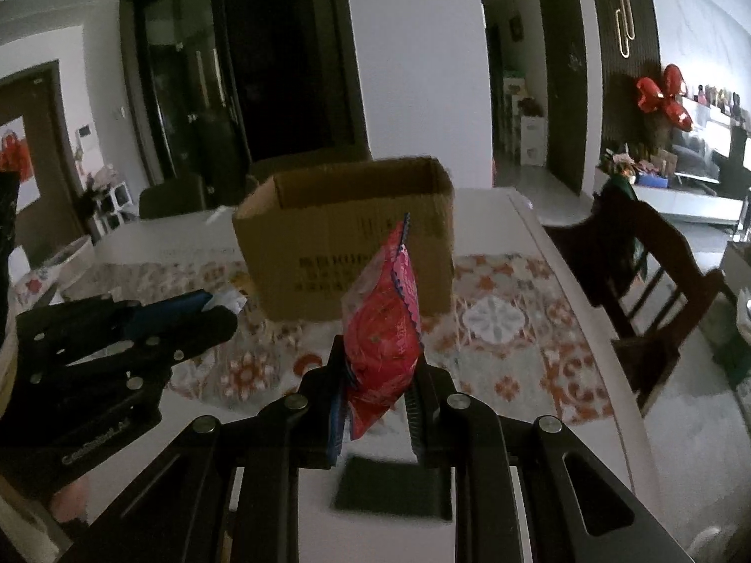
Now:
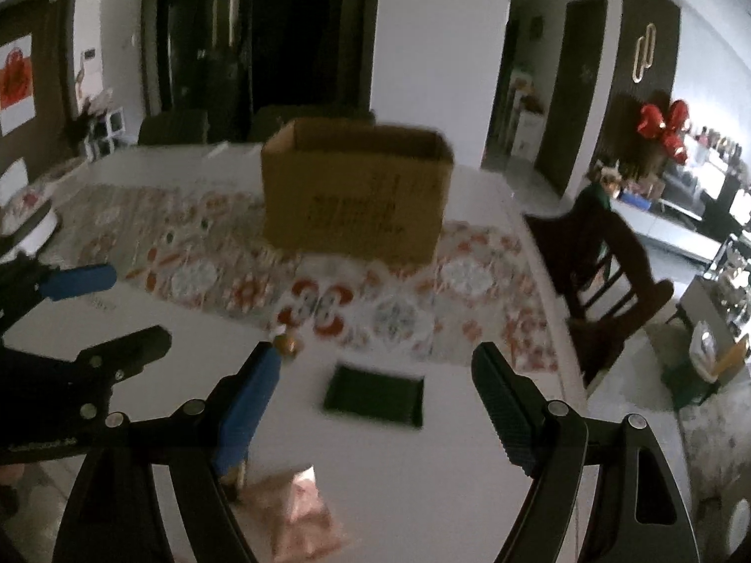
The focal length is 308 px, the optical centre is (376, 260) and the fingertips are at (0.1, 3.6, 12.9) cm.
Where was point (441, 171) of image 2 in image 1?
[439, 205]
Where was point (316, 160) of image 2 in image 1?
[295, 218]
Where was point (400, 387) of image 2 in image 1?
[423, 474]
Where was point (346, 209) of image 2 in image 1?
[338, 268]
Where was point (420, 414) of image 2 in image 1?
[450, 503]
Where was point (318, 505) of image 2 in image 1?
out of view
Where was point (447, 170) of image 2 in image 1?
[446, 202]
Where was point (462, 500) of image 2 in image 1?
out of view
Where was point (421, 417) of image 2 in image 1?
[450, 507]
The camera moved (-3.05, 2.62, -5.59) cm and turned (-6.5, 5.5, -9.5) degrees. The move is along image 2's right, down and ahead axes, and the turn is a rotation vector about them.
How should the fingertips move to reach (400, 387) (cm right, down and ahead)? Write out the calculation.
In image 1: (423, 474)
Lens distortion: too large to triangulate
Depth ≈ 26.1 cm
Right of the camera ≈ 2.2 cm
Down from the camera ≈ 11.5 cm
Offset = (right, down, depth) − fingertips = (2.2, 11.5, 26.1) − (0.1, 3.6, 12.9) = (2.1, 7.9, 13.2) cm
Between the fingers? no
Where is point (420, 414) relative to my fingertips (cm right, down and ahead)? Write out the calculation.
In image 1: (450, 503)
Lens distortion: too large to triangulate
Depth ≈ 24.2 cm
Right of the camera ≈ 3.9 cm
Down from the camera ≈ 13.4 cm
Offset = (right, down, depth) − fingertips = (3.9, 13.4, 24.2) − (0.1, 3.6, 12.9) = (3.8, 9.8, 11.3) cm
Between the fingers? no
